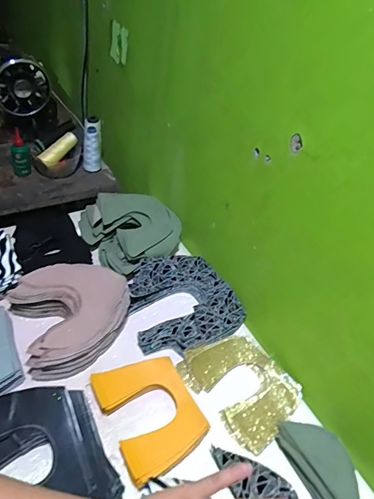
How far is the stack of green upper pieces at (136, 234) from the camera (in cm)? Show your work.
Opposite edges: (80, 231), (182, 231)
Physical span ~ 20.5 cm
Apparent span = 182 - 80 = 102 px
Focal length ~ 400 px
Distance = focal length * physical span / apparent span = 400 * 20.5 / 102 = 80.4 cm
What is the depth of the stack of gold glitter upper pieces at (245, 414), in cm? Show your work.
Opposite edges: (185, 352), (273, 440)
Physical span ~ 19.2 cm
Apparent span = sqrt((273 - 185)**2 + (440 - 352)**2) = 124 px
Distance = focal length * physical span / apparent span = 400 * 19.2 / 124 = 61.9 cm
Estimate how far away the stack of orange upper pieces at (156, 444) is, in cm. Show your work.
Opposite edges: (120, 367), (167, 473)
Physical span ~ 16.2 cm
Apparent span = sqrt((167 - 120)**2 + (473 - 367)**2) = 116 px
Distance = focal length * physical span / apparent span = 400 * 16.2 / 116 = 55.9 cm
